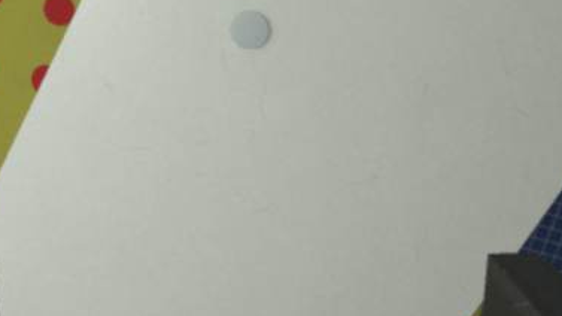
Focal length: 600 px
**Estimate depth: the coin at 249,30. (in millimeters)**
Roughly 345 millimeters from the viewpoint.

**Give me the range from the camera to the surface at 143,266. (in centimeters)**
Close to 38.7 centimeters.

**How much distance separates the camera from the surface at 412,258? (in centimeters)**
Looks like 38.2 centimeters.

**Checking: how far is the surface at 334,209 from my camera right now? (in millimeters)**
About 374 millimeters from the camera.

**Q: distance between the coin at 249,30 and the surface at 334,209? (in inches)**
Roughly 4.8 inches in a straight line.

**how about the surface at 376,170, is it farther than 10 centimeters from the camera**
yes

